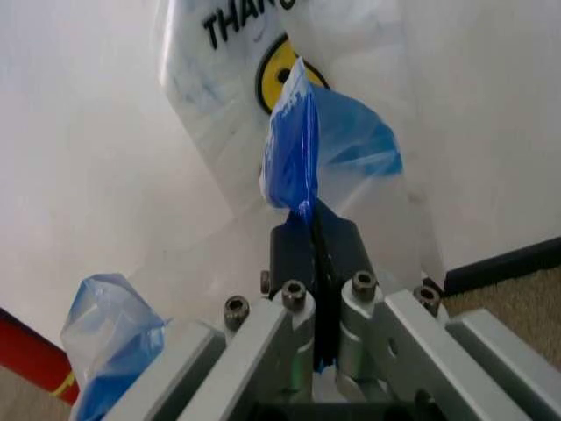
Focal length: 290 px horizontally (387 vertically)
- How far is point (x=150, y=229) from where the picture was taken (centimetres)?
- That's 49.2 cm.
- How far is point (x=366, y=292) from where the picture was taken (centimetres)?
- That's 8.6 cm.
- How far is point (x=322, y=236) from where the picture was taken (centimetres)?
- That's 11.1 cm.
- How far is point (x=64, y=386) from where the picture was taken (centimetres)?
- That's 78.1 cm.
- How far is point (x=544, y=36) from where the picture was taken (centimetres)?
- That's 30.9 cm.
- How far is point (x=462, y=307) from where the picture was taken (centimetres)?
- That's 50.9 cm.
